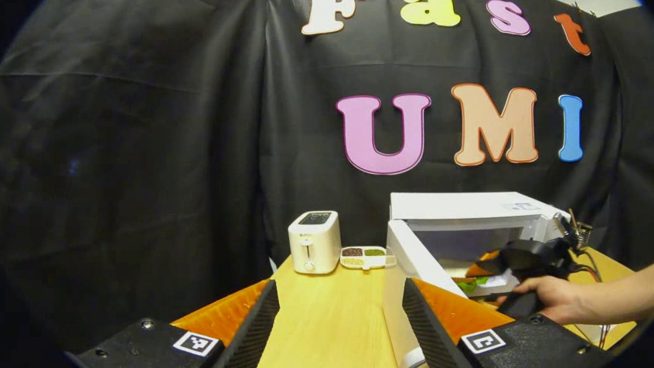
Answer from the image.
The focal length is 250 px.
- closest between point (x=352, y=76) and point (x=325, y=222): Point (x=325, y=222).
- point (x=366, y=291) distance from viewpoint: 549 millimeters.
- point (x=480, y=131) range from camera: 689 millimeters.
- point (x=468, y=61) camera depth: 659 millimeters.
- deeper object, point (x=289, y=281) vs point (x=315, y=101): Point (x=315, y=101).
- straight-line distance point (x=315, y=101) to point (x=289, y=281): 657 millimeters.
